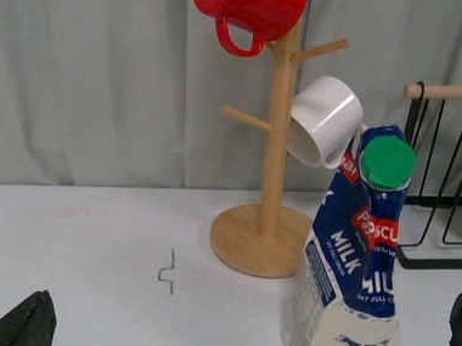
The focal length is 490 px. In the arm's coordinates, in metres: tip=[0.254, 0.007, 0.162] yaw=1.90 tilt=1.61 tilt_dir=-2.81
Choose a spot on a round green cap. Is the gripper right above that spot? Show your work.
Round green cap: at (387, 157)
Spot straight below the gripper: below the picture
Gap right in the picture: about 0.103 m
Gap up in the picture: about 0.180 m
Picture right, in the arm's axes = (cos(yaw), sin(yaw)) = (cos(1.90), sin(1.90)) = (-0.323, 0.946)
Picture up, in the arm's axes = (-sin(yaw), cos(yaw)) = (-0.946, -0.323)
Move = gap right * picture right + gap up * picture up = 0.103 * (-0.323, 0.946) + 0.180 * (-0.946, -0.323) = (-0.204, 0.039) m
Target = tip + move = (0.254, 0.007) + (-0.204, 0.039) = (0.050, 0.046) m
Distance to move = sqrt((-0.204)^2 + 0.039^2) = 0.208 m
Lined up (within 0.02 m)? 0.208 >= 0.02, so no
